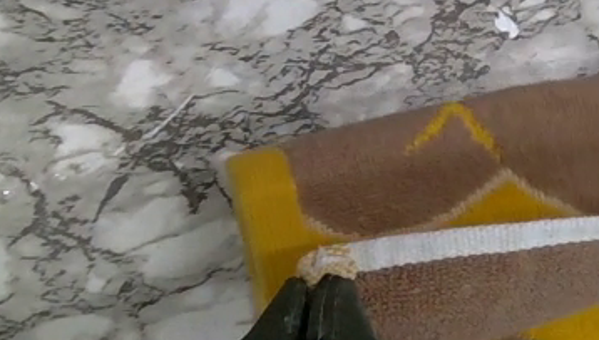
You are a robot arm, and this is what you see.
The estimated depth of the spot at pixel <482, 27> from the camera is 22.3 centimetres.
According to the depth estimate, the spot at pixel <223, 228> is 21.1 centimetres from the camera.
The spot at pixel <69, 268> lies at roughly 20.5 centimetres from the camera.
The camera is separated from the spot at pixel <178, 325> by 20.9 centimetres.
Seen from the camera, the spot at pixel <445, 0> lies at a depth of 22.1 centimetres.
